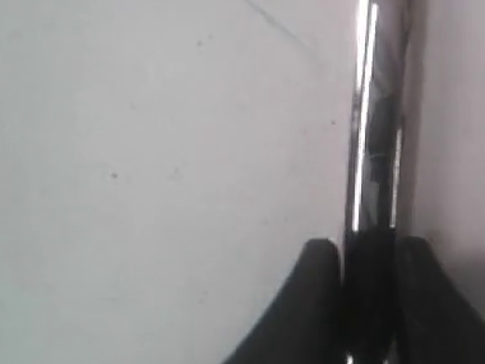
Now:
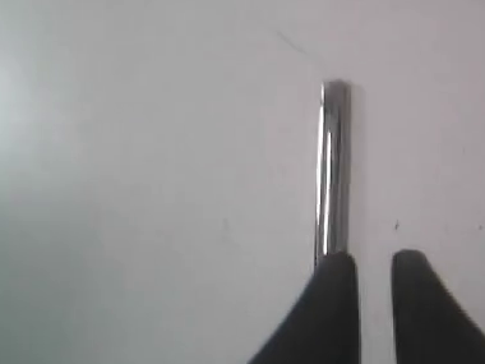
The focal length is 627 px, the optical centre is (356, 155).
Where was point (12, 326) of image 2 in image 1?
out of view
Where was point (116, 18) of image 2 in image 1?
out of view
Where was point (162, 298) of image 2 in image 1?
out of view
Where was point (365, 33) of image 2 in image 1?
out of view
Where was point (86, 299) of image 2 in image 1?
out of view
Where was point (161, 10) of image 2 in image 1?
out of view
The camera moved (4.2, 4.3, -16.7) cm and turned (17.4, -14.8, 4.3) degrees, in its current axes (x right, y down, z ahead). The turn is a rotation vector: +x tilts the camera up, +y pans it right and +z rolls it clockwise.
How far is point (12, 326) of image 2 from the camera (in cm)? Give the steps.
In image 1: out of view, so can't triangulate
Depth by eye ≈ 32.1 cm
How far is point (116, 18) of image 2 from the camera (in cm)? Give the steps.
In image 1: out of view, so can't triangulate
Depth by eye ≈ 36.3 cm
